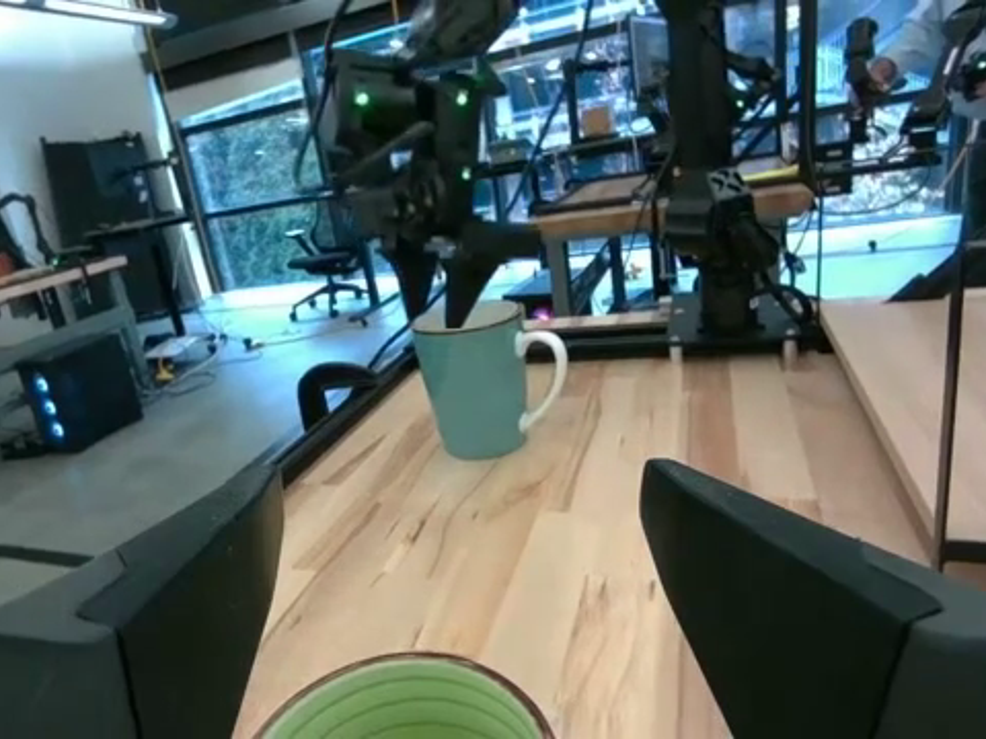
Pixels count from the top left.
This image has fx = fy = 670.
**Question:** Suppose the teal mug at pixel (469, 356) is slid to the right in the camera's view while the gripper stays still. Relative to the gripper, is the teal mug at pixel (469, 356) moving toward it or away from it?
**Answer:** away from it

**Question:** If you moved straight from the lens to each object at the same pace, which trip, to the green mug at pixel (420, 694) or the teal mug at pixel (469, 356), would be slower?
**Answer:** the teal mug

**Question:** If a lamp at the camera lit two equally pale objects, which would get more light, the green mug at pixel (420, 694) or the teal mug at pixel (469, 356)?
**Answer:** the green mug

